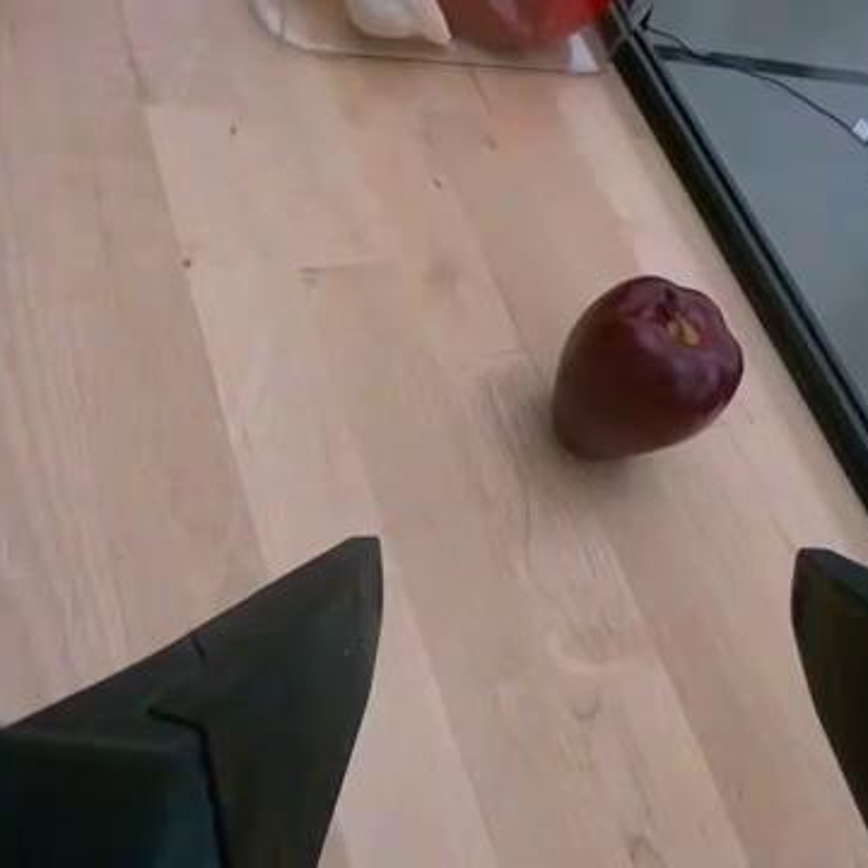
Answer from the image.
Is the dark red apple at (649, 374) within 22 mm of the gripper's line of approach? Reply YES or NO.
NO
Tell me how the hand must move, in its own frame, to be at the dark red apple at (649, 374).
right by 36 mm, down by 28 mm, forward by 192 mm
